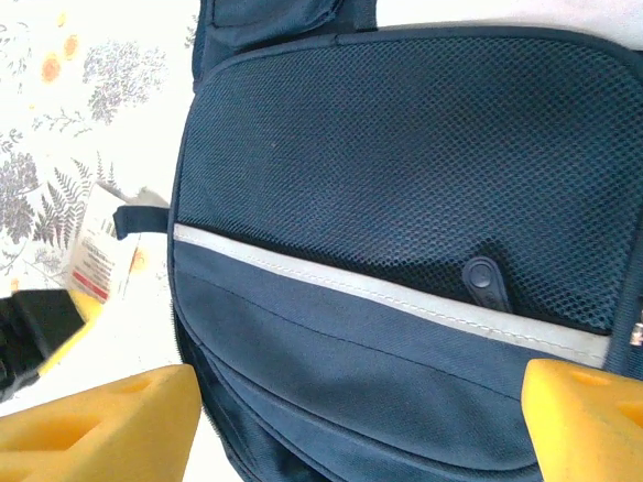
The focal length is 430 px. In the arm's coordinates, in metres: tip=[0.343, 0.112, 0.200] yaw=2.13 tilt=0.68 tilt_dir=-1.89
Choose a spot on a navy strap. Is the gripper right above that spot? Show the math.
Navy strap: at (133, 219)
Where the gripper would land: (441, 331)
Offset right in the picture: about -0.299 m
Offset up in the picture: about 0.057 m
Picture right, in the arm's axes = (cos(yaw), sin(yaw)) = (cos(2.13), sin(2.13)) = (-0.531, 0.848)
Picture up, in the arm's axes = (-sin(yaw), cos(yaw)) = (-0.848, -0.531)
Move = offset right * picture right + offset up * picture up = -0.299 * (-0.531, 0.848) + 0.057 * (-0.848, -0.531) = (0.110, -0.284) m
Goal = tip + move = (0.343, 0.112) + (0.110, -0.284) = (0.453, -0.172) m
Length of the move = sqrt(0.110^2 + (-0.284)^2) = 0.305 m
Lined up (within 0.02 m)? 0.305 >= 0.02, so no
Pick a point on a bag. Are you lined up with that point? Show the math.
Bag: at (416, 210)
Where the gripper would land: (441, 331)
Offset right in the picture: about -0.010 m
Offset up in the picture: about 0.043 m
Picture right, in the arm's axes = (cos(yaw), sin(yaw)) = (cos(2.13), sin(2.13)) = (-0.531, 0.848)
Picture up, in the arm's axes = (-sin(yaw), cos(yaw)) = (-0.848, -0.531)
Move = offset right * picture right + offset up * picture up = -0.010 * (-0.531, 0.848) + 0.043 * (-0.848, -0.531) = (-0.031, -0.031) m
Goal = tip + move = (0.343, 0.112) + (-0.031, -0.031) = (0.312, 0.081) m
Length of the move = sqrt((-0.031)^2 + (-0.031)^2) = 0.044 m
Lined up (within 0.02 m)? 0.044 >= 0.02, so no
